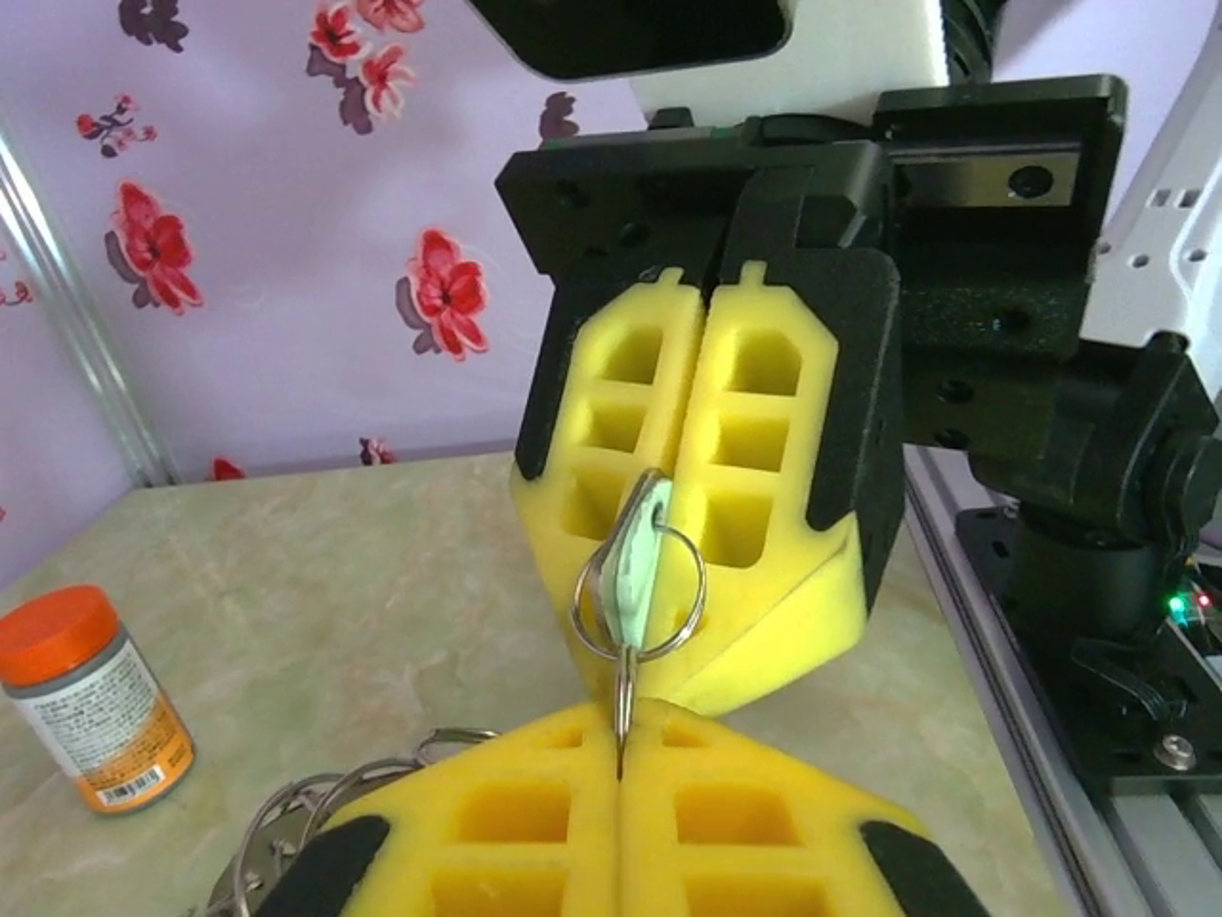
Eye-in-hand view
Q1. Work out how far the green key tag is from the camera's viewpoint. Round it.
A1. Looks like 10 centimetres.

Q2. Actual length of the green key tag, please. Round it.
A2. Roughly 2 centimetres.

